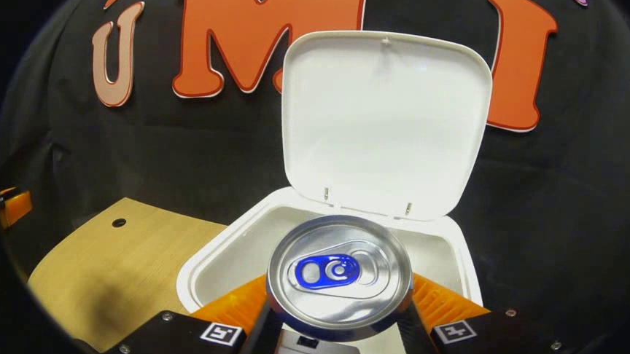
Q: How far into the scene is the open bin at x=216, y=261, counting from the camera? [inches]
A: 6
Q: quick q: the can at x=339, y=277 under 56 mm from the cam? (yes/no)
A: no
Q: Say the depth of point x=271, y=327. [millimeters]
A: 92
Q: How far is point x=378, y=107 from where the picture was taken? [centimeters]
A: 19
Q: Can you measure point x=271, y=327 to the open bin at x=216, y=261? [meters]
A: 0.08
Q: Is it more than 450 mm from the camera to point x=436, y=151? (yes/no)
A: no
